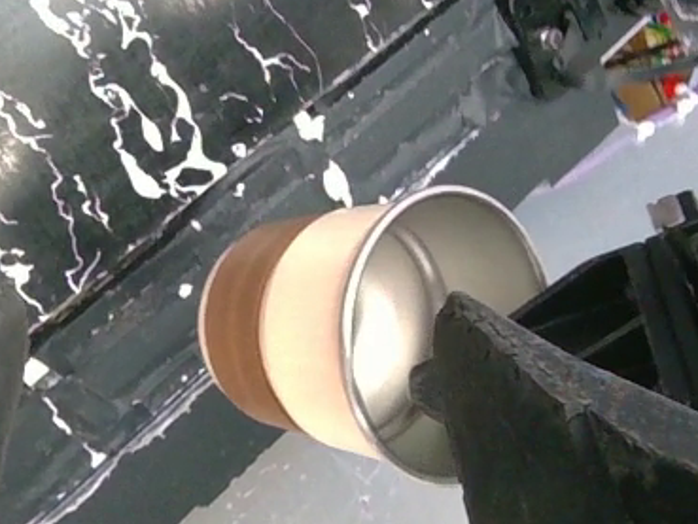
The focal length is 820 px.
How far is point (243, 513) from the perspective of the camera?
1.342 feet

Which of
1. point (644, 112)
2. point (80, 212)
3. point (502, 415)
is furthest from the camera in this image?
point (644, 112)

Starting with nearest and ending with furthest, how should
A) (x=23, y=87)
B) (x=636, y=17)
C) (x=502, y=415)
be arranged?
1. (x=502, y=415)
2. (x=23, y=87)
3. (x=636, y=17)

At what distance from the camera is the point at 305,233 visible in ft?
0.788

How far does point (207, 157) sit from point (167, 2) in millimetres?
68

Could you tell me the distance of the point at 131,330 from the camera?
353 millimetres

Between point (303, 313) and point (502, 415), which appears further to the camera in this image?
point (303, 313)

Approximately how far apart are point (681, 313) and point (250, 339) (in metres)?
0.114

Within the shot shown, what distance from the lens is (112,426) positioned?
357 millimetres

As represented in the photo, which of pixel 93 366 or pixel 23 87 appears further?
pixel 93 366

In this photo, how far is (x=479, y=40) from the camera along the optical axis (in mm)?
431

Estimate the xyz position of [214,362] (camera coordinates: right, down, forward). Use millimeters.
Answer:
(-44, 32, 266)

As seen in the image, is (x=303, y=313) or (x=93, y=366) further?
(x=93, y=366)

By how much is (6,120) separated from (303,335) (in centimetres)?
16.1

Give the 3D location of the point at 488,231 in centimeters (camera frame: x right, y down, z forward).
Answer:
(3.9, -0.9, 24.3)

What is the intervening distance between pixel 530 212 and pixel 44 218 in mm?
278

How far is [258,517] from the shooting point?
41.6cm

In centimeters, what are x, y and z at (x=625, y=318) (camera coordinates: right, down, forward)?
(6.9, 1.4, 21.9)

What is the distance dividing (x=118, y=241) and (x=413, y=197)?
0.533 ft

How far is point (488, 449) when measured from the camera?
12.1 centimetres

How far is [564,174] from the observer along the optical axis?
19.27 inches

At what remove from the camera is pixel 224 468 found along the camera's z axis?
0.396 meters

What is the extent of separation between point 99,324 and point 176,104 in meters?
0.100
